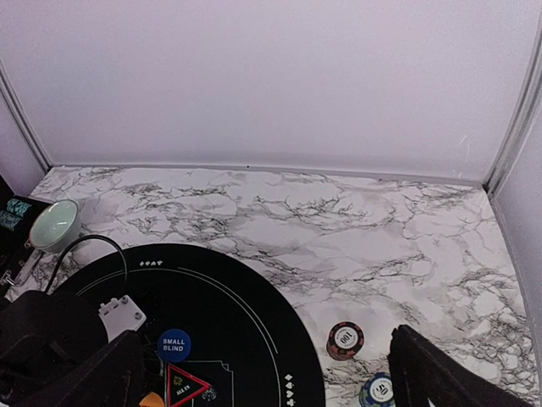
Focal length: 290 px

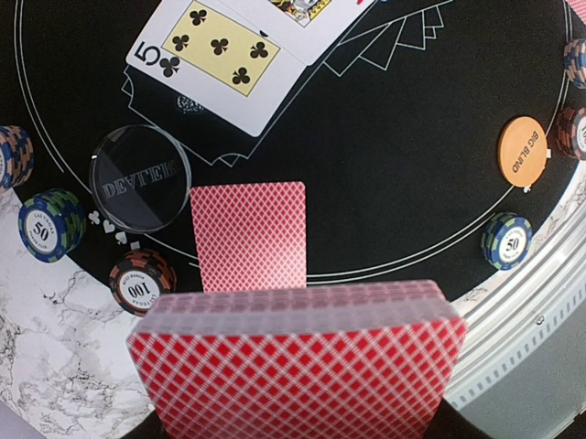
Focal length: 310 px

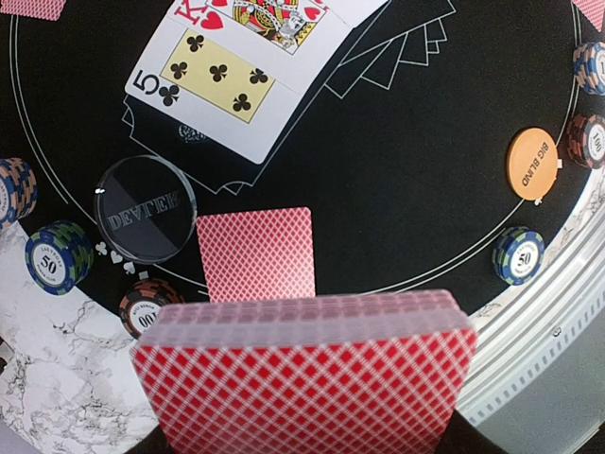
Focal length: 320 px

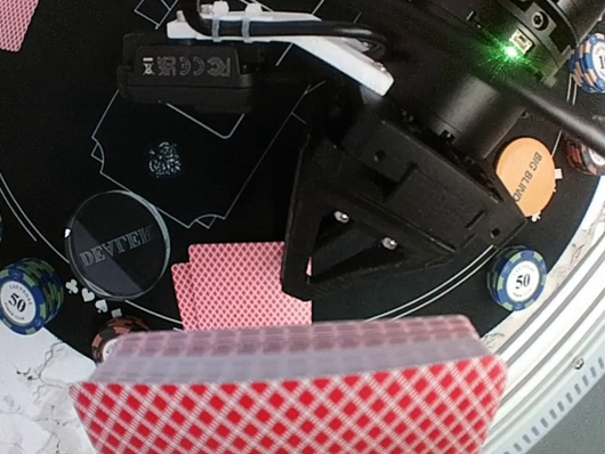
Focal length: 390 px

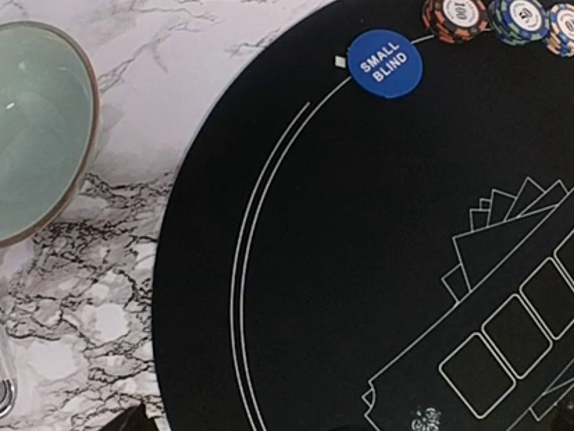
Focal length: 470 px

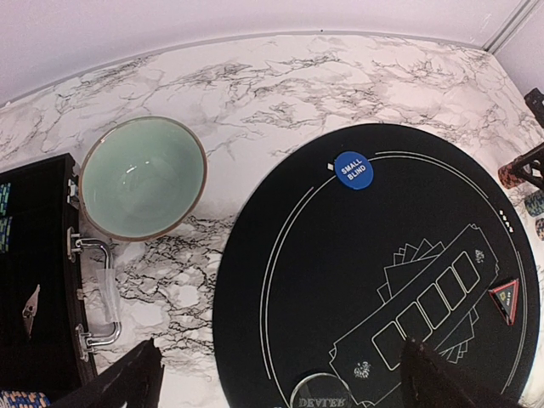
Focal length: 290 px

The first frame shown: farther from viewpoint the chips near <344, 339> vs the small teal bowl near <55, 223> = the small teal bowl
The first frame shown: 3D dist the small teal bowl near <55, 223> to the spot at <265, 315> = 44.9 centimetres
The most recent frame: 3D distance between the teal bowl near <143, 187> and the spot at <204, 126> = 10.9 centimetres
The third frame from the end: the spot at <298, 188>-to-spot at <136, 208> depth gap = 6.0 centimetres
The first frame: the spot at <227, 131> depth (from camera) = 57.1 centimetres
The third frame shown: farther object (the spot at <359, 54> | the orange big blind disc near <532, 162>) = the orange big blind disc near <532, 162>
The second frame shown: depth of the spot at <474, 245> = 19.0 centimetres
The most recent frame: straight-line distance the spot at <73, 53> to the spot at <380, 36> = 52.7 centimetres
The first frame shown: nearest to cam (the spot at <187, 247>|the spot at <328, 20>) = the spot at <328, 20>
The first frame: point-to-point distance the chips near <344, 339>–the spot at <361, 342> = 2.0 centimetres
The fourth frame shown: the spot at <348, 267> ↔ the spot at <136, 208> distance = 11.3 centimetres
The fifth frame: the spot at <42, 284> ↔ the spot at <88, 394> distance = 6.8 centimetres
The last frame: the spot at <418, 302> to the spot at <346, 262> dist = 10.0 centimetres
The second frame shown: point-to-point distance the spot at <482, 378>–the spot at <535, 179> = 20.2 centimetres
